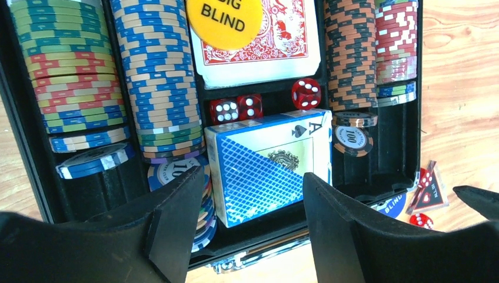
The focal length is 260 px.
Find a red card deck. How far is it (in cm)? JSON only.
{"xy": [276, 50], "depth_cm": 17.7}
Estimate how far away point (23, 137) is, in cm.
12.9
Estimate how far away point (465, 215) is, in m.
0.352
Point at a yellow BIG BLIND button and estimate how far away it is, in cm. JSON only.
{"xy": [226, 20], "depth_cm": 15.9}
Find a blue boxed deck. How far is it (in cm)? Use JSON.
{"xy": [267, 164], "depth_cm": 17.1}
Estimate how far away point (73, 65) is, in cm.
12.1
